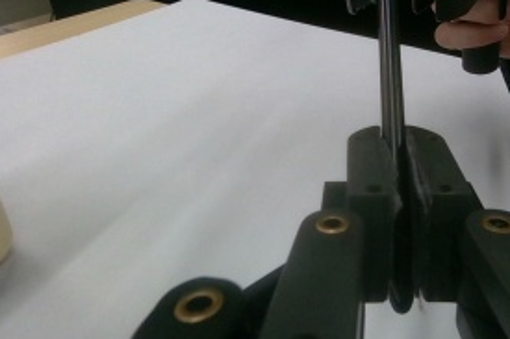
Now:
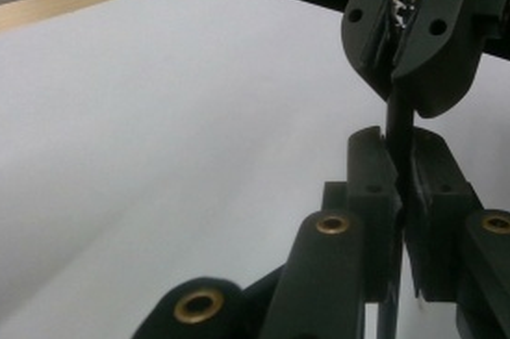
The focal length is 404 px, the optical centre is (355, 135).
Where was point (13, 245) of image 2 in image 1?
[60, 217]
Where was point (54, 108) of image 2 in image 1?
[75, 114]
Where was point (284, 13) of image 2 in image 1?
[270, 31]
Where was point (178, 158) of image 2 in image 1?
[189, 148]
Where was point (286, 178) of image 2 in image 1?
[284, 160]
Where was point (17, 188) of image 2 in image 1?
[55, 175]
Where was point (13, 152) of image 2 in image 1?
[47, 149]
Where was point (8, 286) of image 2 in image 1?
[61, 246]
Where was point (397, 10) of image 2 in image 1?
moved
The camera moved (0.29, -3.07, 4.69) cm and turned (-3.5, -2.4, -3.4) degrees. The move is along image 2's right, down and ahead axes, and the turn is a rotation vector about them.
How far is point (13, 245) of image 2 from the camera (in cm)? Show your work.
Match in image 1: (60, 217)
Lens distortion: small
With the camera's turn undone = (60, 217) rotated by (3.5, 2.4, 3.4) degrees = (84, 173)
Shift in y = 173 - 245 = -72 px
Pixels from centre = 173 - 135 = 38 px
Depth = (focal length * move down - pixels from centre * move ahead) / shift = (404 * (-3.07) - 38 * 4.69) / (-72) = (-1240.28 - 178.22) / (-72) = -1418.5 / (-72) = 19.7 cm
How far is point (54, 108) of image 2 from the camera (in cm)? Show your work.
Match in image 1: (75, 114)
Lens distortion: small
With the camera's turn undone = (75, 114) rotated by (3.5, 2.4, 3.4) degrees = (100, 74)
Shift in x = 100 - 54 = 46 px
Pixels from centre = 100 - 355 = -255 px
Depth = (focal length * move right - pixels from centre * move ahead) / shift = (404 * 0.29 - (-255) * 4.69) / 46 = (117.16 - (-1195.95)) / 46 = 1313.11 / 46 = 28.5 cm
